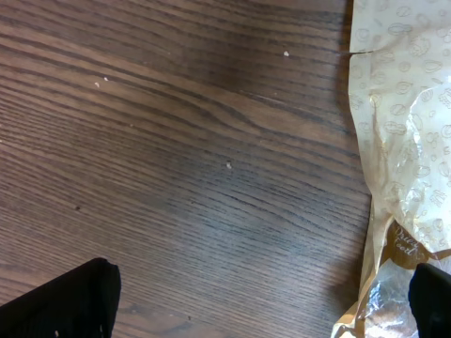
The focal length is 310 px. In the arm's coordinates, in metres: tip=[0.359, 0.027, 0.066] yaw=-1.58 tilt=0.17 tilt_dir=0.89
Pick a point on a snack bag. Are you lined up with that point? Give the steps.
Snack bag: at (448, 141)
Spot straight below the gripper: (278, 186)
Error right in the image ~ 0.068 m
Error up in the image ~ 0.035 m
Image right, in the arm's axes = (cos(yaw), sin(yaw)) = (cos(-1.58), sin(-1.58)) = (-0.009, -1.000)
Image up, in the arm's axes = (-sin(yaw), cos(yaw)) = (1.000, -0.009)
Move = error right * image right + error up * image up = 0.068 * (-0.009, -1.000) + 0.035 * (1.000, -0.009) = (0.034, -0.068) m
New position = tip + move = (0.359, 0.027) + (0.034, -0.068) = (0.393, -0.041) m
Distance to move = sqrt(0.034**2 + (-0.068)**2) = 0.076 m
Lined up (within 0.02 m)? 0.076 >= 0.02, so no
